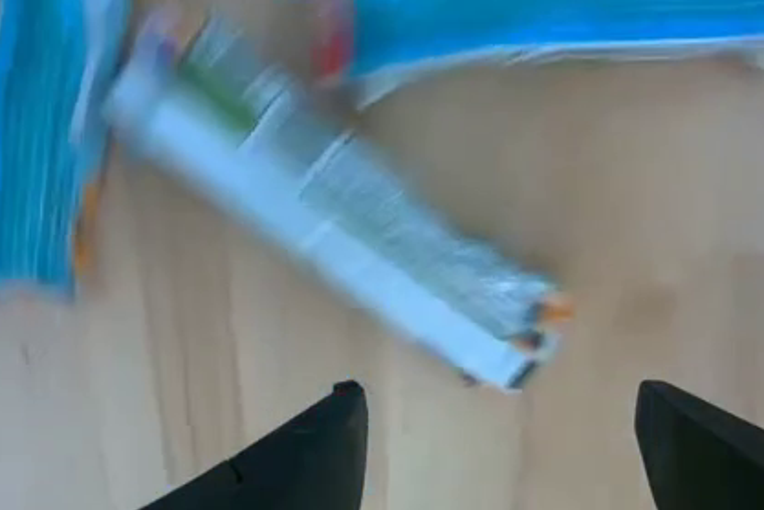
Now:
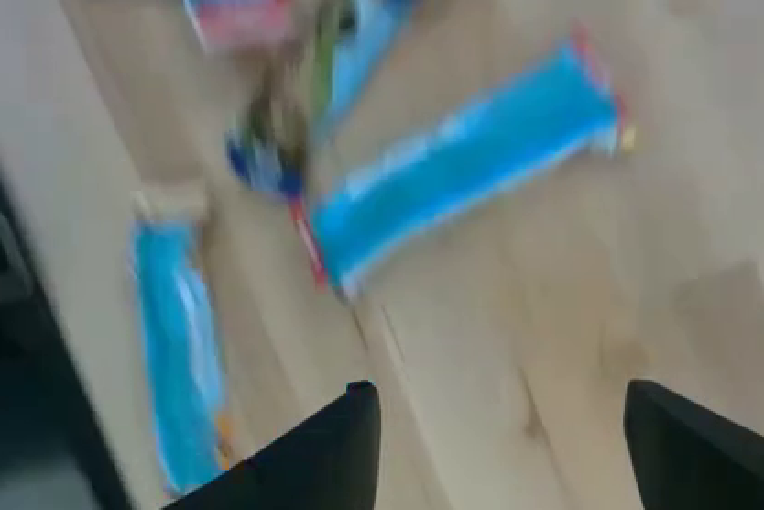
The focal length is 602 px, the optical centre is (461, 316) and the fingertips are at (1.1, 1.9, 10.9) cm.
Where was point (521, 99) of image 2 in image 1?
out of view
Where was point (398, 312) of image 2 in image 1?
[419, 146]
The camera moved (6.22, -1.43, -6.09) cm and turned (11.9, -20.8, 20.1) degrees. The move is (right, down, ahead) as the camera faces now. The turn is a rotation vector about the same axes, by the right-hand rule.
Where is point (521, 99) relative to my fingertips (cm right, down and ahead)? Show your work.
In image 1: out of view, so can't triangulate
Depth ≈ 19.3 cm
Right of the camera = (x - centre x) · depth / focal length = (521 - 461) · 19.3 / 602 = 1.9 cm
Down from the camera = (y - centre y) · depth / focal length = (99 - 316) · 19.3 / 602 = -7.0 cm
Offset = (right, down, depth) - fingertips = (1.9, -7.0, 19.3) - (1.1, 1.9, 10.9) = (0.8, -8.9, 8.4) cm
Between the fingers? no
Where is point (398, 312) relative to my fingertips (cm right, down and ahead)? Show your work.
In image 1: (419, 146)
Lens distortion: small
Corrected for the turn = (419, 146) rotated by (-11.9, 20.8, -20.1) degrees = (602, 257)
Parallax in x = 602 - 398 = 204 px
Pixels from centre = 602 - 461 = 141 px
Depth = (focal length · move right - pixels from centre · move ahead) / parallax = (602 · 6.22 - 141 · (-6.09)) / 204 = (3744.44 - (-858.69)) / 204 = 4603.13 / 204 = 22.6 cm
Right of the camera = (x - centre x) · depth / focal length = (398 - 461) · 22.6 / 602 = -2.4 cm
Down from the camera = (y - centre y) · depth / focal length = (312 - 316) · 22.6 / 602 = -0.2 cm
Offset = (right, down, depth) - fingertips = (-2.4, -0.2, 22.6) - (1.1, 1.9, 10.9) = (-3.5, -2.1, 11.7) cm
Between the fingers? no
